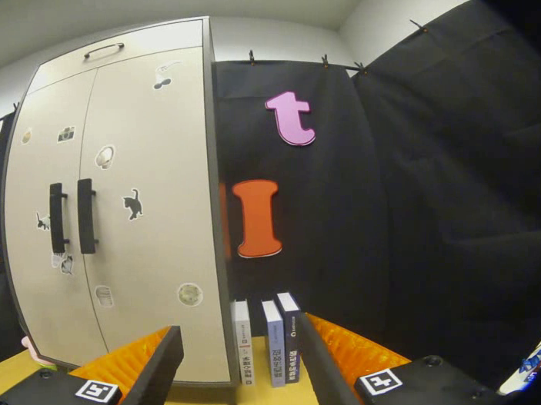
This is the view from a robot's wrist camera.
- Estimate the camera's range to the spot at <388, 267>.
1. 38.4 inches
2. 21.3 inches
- 1. 38.4 inches
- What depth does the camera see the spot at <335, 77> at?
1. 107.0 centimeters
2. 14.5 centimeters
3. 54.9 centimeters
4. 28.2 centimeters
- 1. 107.0 centimeters
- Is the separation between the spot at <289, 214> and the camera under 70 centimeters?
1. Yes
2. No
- 2. No
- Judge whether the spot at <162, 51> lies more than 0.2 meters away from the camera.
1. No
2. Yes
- 2. Yes
